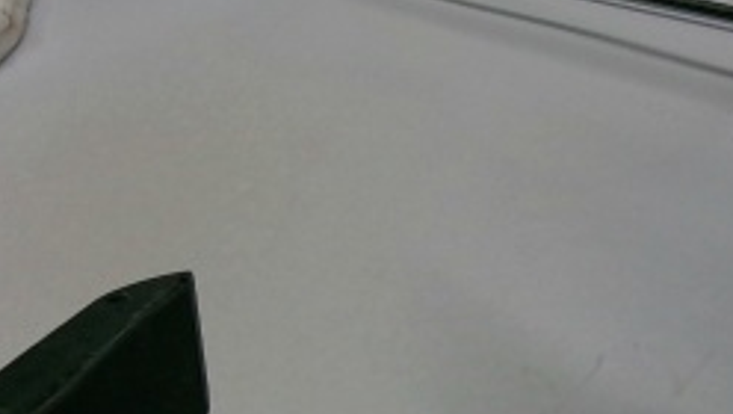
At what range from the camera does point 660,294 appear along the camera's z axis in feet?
0.491

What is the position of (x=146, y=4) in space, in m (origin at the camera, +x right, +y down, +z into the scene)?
(-0.113, -0.106, 0.363)

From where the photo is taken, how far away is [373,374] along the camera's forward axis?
0.534 feet

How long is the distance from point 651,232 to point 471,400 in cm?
6.6

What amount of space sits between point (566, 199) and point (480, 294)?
0.128ft

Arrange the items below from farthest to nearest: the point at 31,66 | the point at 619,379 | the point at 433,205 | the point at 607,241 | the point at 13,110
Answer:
the point at 31,66 → the point at 13,110 → the point at 433,205 → the point at 607,241 → the point at 619,379

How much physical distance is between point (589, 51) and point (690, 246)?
0.302 feet

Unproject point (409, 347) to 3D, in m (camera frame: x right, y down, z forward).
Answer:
(0.011, 0.036, 0.164)

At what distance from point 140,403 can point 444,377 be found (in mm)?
92

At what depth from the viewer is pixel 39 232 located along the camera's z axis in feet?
0.829

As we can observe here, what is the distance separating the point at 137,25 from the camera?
34.9 cm

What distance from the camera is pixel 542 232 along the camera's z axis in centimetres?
17.4

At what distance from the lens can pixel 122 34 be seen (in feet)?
1.140

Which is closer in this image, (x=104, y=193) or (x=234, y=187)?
(x=234, y=187)

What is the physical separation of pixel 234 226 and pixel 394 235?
0.058 meters

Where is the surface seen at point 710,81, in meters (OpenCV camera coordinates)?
(0.108, -0.040, 0.192)

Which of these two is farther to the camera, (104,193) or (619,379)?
(104,193)

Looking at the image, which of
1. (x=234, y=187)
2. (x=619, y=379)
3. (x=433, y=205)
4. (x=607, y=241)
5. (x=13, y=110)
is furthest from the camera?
(x=13, y=110)

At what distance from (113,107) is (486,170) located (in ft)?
0.590

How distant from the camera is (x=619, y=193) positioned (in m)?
0.174

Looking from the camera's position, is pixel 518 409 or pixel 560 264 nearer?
pixel 518 409

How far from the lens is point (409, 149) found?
8.52 inches

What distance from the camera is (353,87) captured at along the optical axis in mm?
251
